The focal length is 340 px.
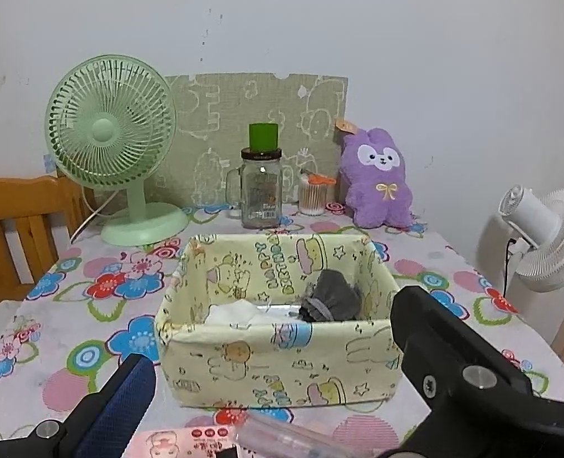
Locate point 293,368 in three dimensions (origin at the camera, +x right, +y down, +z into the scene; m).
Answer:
(0.008, 0.104, 0.242)

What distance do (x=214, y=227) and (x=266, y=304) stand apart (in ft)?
0.923

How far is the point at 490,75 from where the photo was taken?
0.676 meters

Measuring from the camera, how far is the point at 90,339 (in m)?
0.336

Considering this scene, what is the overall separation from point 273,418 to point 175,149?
0.590 m

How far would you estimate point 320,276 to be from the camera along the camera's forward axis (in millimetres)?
354

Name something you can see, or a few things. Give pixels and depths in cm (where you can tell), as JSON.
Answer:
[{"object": "green fan", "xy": [113, 148], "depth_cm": 44.9}, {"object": "yellow cartoon-print fabric box", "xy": [281, 365], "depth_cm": 24.0}, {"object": "clear plastic tube", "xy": [303, 446]}, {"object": "grey sock", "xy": [330, 301], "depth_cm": 33.9}, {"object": "pink packet", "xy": [180, 443], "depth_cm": 22.0}, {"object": "small cup", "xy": [314, 199], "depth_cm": 67.7}]

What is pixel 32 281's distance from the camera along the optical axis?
72.9cm

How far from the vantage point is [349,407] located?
0.877 feet

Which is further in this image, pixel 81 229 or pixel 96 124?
pixel 81 229

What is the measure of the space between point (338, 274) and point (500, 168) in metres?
0.715

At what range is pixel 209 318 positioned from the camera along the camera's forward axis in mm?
342

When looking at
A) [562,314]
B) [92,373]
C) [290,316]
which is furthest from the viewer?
[562,314]

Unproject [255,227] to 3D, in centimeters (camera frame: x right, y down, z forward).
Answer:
(-4.8, -0.2, 62.2)

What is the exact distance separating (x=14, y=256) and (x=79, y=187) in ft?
1.068

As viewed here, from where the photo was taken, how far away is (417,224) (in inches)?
26.06

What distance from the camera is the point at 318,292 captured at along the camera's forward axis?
13.57 inches

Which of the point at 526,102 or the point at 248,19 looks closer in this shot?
the point at 248,19
